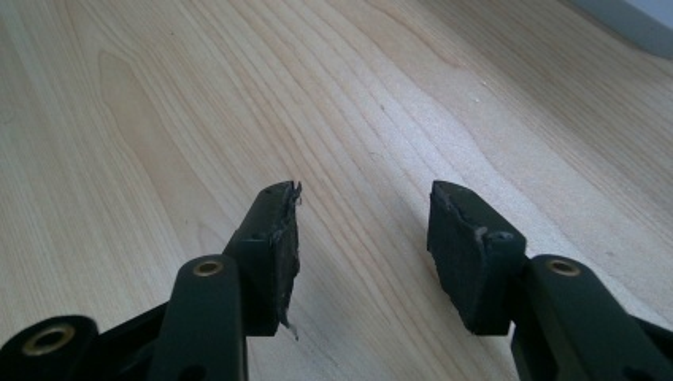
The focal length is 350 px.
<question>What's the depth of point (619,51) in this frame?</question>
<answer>Around 0.127 m.</answer>
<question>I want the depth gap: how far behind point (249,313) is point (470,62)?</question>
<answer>About 0.065 m further away.</answer>
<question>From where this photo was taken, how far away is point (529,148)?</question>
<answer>Its depth is about 0.127 m.</answer>
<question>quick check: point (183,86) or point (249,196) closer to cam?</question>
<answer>Going with point (249,196).</answer>
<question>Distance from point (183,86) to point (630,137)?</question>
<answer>It comes to 0.192 m.</answer>
